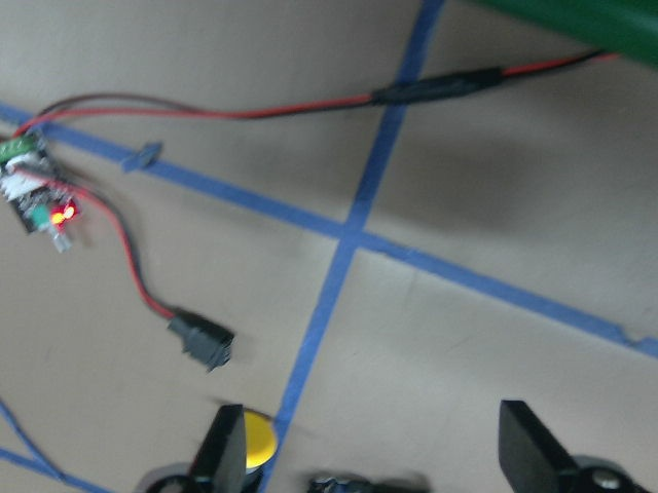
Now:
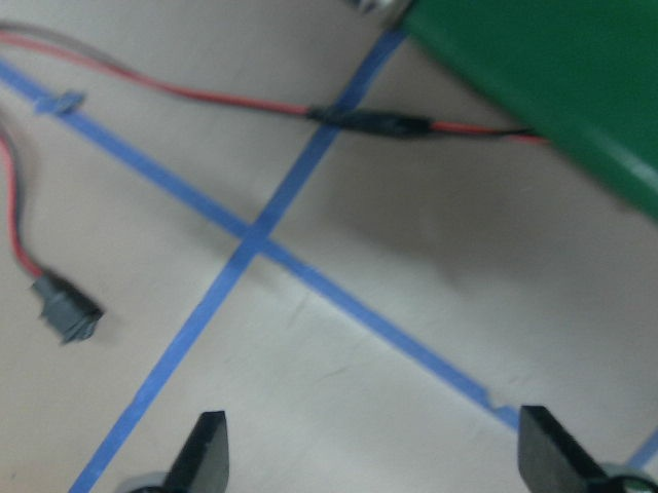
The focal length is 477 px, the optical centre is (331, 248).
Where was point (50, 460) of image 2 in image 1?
out of view
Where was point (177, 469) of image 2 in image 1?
on the gripper
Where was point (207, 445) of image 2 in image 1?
on the gripper
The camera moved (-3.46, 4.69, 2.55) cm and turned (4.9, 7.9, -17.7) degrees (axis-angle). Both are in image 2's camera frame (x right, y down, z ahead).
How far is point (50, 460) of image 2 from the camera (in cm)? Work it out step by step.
Match in image 1: out of view, so can't triangulate
Estimated depth ≈ 26.5 cm
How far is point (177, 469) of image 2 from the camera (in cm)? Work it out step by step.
Match in image 1: it moves with the camera, so can't triangulate
Estimated depth ≈ 11.3 cm
